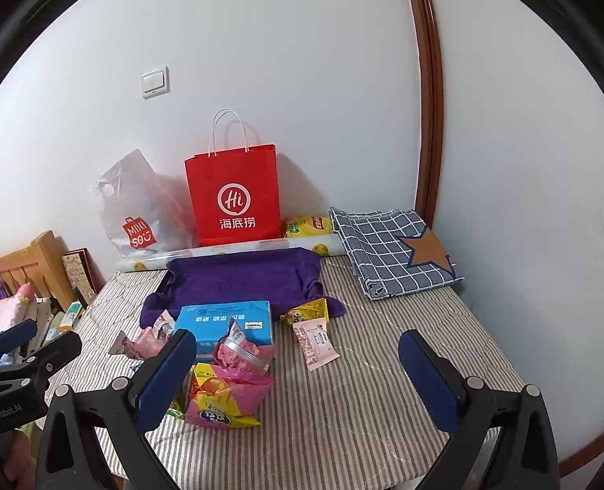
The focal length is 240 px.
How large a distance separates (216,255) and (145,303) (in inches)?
8.70

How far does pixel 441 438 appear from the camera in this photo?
19.7cm

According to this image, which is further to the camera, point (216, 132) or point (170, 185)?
point (170, 185)

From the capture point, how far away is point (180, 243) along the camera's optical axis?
60.9cm

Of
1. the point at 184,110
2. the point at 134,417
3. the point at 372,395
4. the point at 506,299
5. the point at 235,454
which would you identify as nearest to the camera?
the point at 134,417

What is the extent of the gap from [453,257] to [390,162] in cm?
34.6

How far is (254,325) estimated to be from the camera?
0.34m

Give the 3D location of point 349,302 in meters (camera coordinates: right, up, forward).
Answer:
(0.094, -0.112, 0.463)

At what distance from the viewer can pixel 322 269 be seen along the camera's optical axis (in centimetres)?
57.5

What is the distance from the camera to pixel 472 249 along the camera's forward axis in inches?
20.97

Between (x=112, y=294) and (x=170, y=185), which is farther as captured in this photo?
(x=170, y=185)

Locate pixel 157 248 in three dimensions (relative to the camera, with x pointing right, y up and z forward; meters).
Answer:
(-0.394, -0.004, 0.579)

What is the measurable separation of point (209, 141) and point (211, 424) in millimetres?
655

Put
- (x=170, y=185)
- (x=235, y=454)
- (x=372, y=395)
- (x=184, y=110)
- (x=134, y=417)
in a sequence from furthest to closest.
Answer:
(x=170, y=185)
(x=184, y=110)
(x=372, y=395)
(x=235, y=454)
(x=134, y=417)

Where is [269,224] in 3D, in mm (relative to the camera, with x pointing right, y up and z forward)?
(-84, 54, 622)

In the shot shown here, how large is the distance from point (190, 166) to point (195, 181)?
0.04 metres

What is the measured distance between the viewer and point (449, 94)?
0.50m

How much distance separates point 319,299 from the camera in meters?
0.42

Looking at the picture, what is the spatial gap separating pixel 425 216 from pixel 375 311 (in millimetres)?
463

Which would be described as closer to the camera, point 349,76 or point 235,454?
point 235,454

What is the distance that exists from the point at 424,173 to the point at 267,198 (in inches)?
19.41

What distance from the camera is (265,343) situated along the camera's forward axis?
317 millimetres

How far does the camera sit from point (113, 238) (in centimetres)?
55.6
